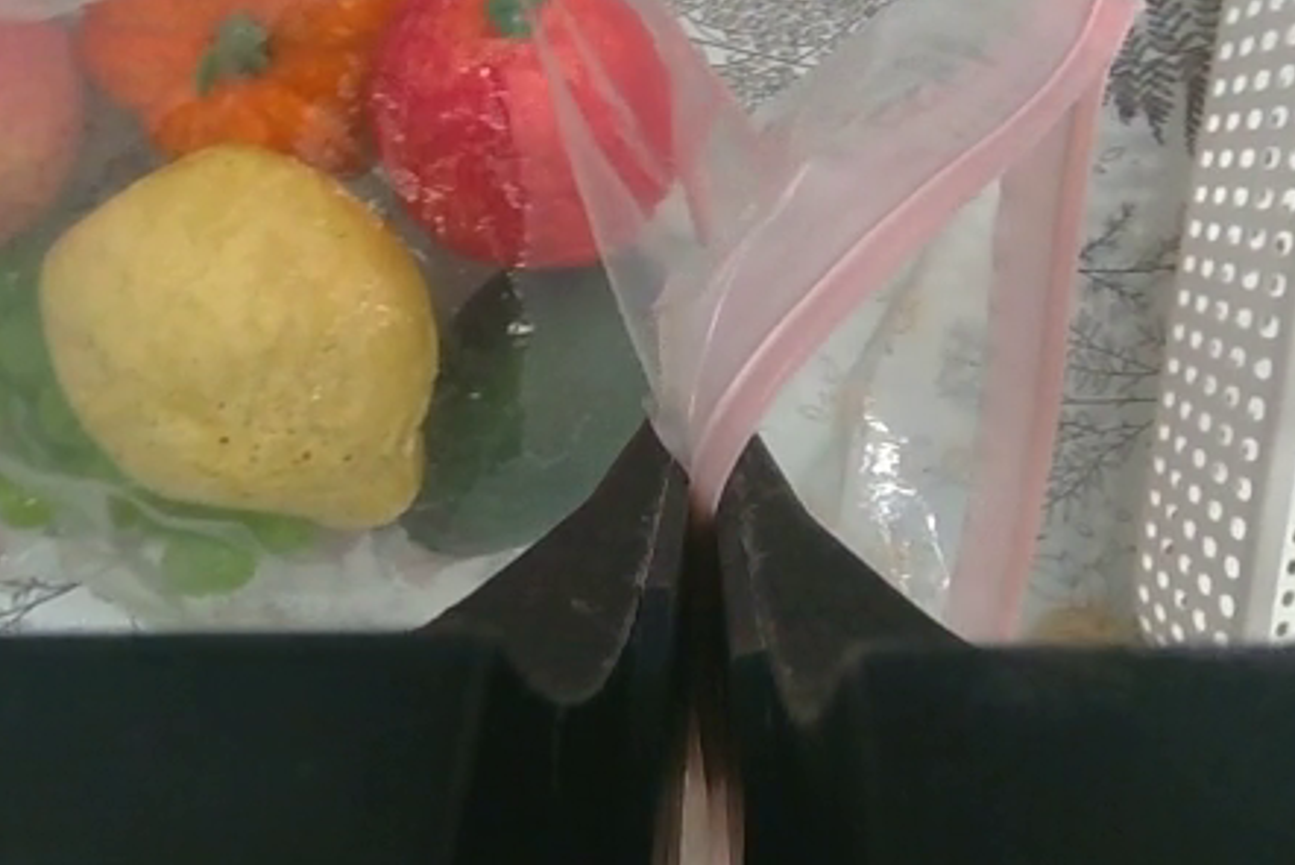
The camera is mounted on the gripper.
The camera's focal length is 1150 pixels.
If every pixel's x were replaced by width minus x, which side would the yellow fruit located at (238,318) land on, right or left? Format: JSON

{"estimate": "right"}

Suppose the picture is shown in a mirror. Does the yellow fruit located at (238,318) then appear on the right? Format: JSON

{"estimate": "yes"}

